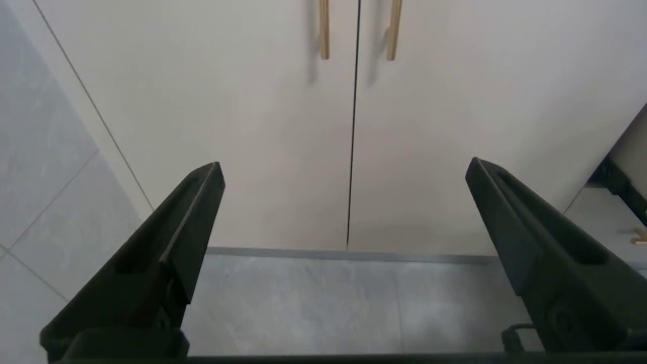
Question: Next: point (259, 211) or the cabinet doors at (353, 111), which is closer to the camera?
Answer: cabinet doors at (353, 111)

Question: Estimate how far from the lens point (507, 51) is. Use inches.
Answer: 17.9

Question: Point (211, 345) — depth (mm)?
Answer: 648

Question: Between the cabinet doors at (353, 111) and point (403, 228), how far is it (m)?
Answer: 0.316

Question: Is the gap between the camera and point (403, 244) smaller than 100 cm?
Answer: Yes.

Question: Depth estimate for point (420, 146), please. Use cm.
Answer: 57.7

